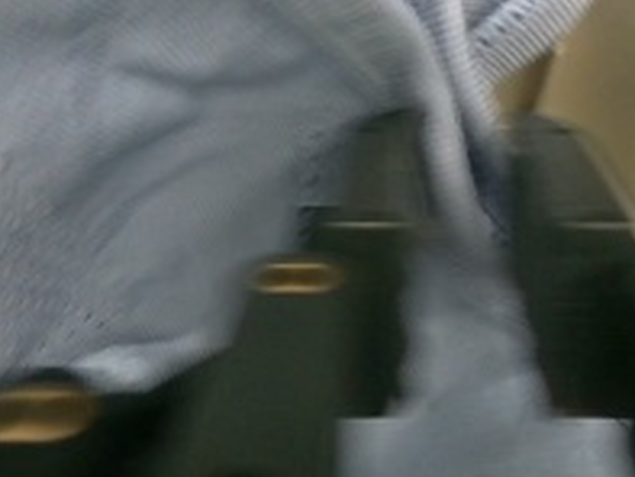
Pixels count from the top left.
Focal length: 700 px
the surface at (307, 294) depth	0.074 m
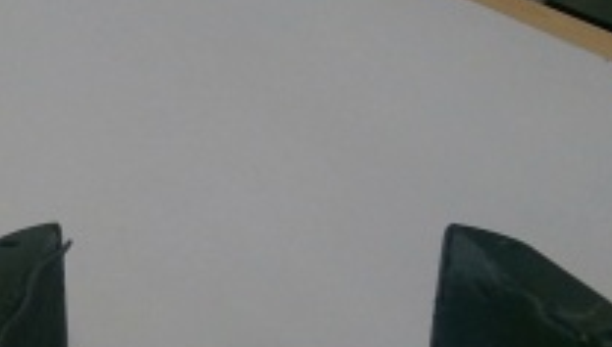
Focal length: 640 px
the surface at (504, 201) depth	0.281 m
